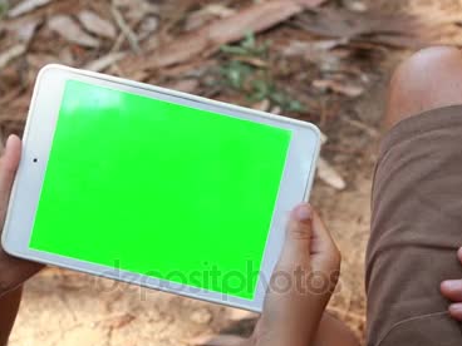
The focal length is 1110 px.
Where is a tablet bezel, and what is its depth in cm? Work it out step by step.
Position in the image: (42, 152)
Endpoints: (19, 164), (308, 197)
Apparent size = sqrt((308 - 19)^2 + (197 - 164)^2) = 291 px
Real size: about 20.2 cm
Depth = focal length * real size / apparent size = 1110 * 20.2 / 291 = 77.1 cm
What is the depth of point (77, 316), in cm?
99.1
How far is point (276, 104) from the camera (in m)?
1.127
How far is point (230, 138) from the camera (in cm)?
77.7
